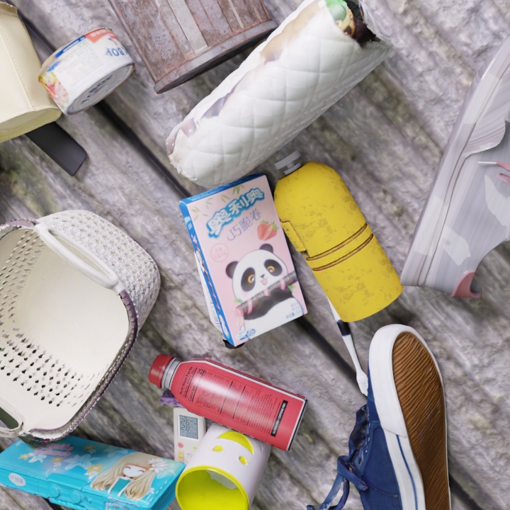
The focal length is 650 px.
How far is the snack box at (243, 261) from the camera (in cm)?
65.2
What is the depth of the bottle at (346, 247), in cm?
62.0
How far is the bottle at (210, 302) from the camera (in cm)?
69.4
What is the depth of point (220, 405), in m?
0.69
